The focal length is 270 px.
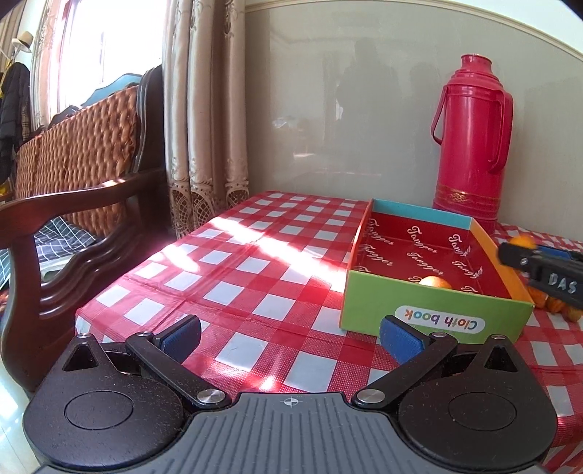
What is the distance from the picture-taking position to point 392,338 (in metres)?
0.120

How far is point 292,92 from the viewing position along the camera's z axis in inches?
23.75

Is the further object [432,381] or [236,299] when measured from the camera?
[236,299]

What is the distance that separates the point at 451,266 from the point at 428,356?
302mm

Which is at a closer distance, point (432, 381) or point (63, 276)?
point (432, 381)

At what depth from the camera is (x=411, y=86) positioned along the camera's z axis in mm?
504

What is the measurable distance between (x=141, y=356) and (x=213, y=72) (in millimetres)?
677

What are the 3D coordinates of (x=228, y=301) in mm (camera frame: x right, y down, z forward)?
(-61, 48, 259)

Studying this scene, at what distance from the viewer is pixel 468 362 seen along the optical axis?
0.253ft

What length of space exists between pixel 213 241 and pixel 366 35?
0.589 metres

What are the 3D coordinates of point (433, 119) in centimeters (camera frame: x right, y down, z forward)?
(30.0, -27.9, 46.8)

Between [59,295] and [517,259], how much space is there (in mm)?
745

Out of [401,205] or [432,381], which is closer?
[432,381]

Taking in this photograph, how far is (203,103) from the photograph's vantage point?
21.23 inches

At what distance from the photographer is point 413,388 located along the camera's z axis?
6.4 centimetres

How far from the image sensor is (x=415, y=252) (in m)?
0.362

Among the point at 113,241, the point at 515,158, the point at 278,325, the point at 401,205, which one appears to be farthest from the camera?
the point at 113,241

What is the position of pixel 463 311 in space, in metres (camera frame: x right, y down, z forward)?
(0.131, 0.045, 0.174)

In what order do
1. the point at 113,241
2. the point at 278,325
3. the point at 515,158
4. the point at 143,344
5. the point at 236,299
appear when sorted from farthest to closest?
the point at 113,241 → the point at 515,158 → the point at 236,299 → the point at 278,325 → the point at 143,344

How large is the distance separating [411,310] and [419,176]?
1.632 feet

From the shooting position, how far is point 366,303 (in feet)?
0.664

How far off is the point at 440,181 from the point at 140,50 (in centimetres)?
118.1

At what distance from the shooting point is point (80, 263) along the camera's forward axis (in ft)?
1.707
